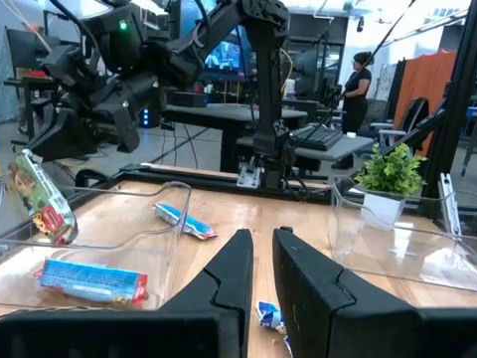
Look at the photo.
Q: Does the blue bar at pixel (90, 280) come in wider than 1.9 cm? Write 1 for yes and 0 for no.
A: 1
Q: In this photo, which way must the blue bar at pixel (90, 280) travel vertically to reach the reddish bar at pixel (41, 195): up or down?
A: up
